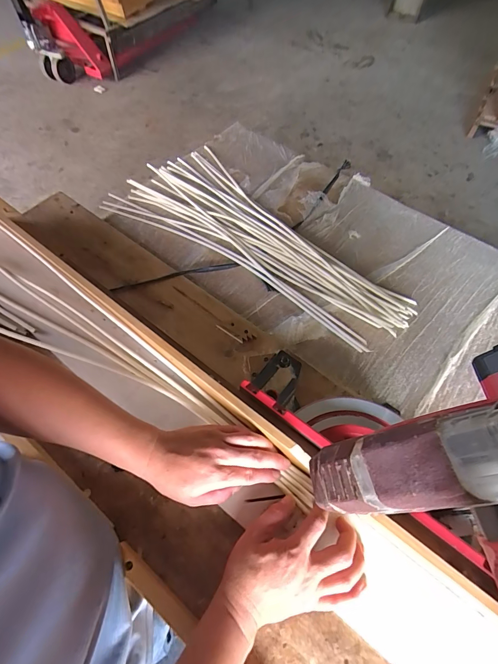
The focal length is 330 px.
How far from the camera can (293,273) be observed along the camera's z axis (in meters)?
0.754

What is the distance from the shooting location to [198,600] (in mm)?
370

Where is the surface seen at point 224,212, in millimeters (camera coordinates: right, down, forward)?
(-62, -303, 836)

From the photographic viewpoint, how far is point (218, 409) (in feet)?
1.487

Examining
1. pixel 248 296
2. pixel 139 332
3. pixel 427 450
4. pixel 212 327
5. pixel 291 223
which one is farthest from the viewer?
pixel 291 223

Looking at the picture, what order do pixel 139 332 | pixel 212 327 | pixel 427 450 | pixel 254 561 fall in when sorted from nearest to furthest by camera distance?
1. pixel 427 450
2. pixel 254 561
3. pixel 139 332
4. pixel 212 327

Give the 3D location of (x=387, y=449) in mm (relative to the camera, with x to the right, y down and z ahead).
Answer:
(78, 66, 186)

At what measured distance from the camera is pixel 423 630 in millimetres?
367

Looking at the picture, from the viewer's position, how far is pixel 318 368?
0.658 metres

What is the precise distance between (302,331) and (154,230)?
1.465 ft

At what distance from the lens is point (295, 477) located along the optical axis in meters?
0.424

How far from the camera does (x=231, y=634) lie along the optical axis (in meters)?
0.312

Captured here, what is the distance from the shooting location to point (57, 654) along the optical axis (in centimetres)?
24.1

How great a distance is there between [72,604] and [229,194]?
0.847 metres

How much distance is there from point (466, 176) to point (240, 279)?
6.640 feet

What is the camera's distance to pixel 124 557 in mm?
381

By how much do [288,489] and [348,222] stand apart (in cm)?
67.2

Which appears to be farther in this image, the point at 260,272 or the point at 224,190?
the point at 224,190

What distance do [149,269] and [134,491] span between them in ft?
1.510

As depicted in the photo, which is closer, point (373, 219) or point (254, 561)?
point (254, 561)

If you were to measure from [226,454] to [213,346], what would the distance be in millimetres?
287

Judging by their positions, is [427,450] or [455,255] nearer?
[427,450]

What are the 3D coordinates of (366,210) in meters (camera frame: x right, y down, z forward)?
(0.309, -0.320, 0.869)
